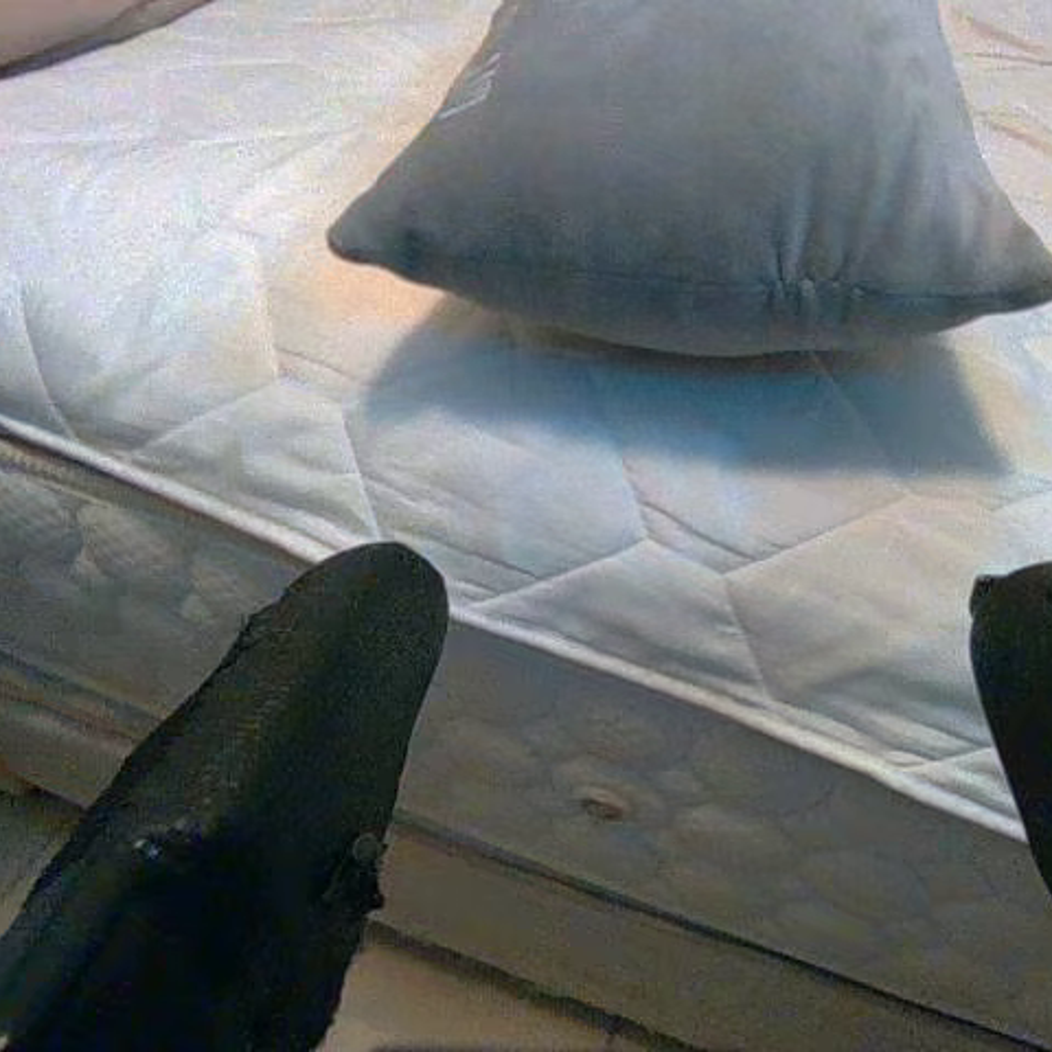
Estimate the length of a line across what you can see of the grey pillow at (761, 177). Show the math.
Actual size: about 21.7 cm
Endpoints: (382, 177), (991, 177)
Apparent size = 991 - 382 = 609 px
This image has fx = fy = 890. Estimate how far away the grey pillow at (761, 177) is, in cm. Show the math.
Depth = focal length * actual size / apparent size = 890 * 21.7 / 609 = 31.7 cm
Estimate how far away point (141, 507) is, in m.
0.42
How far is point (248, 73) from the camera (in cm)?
56.9
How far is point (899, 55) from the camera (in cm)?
30.9
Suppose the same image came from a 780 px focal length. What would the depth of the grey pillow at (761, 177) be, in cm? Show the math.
Depth = focal length * actual size / apparent size = 780 * 21.7 / 609 = 27.8 cm
